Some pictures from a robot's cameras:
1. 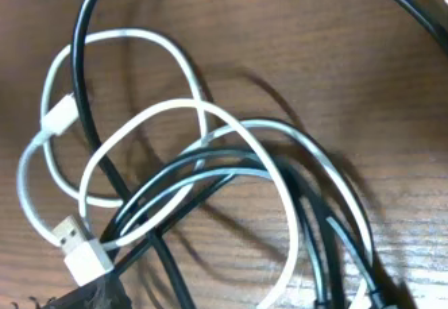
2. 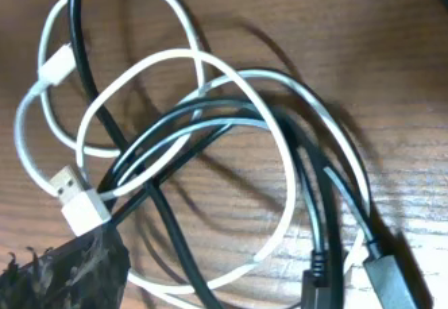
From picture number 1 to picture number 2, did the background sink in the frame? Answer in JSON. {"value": "no"}
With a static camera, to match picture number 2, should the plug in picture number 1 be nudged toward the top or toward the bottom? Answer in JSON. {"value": "toward the top"}
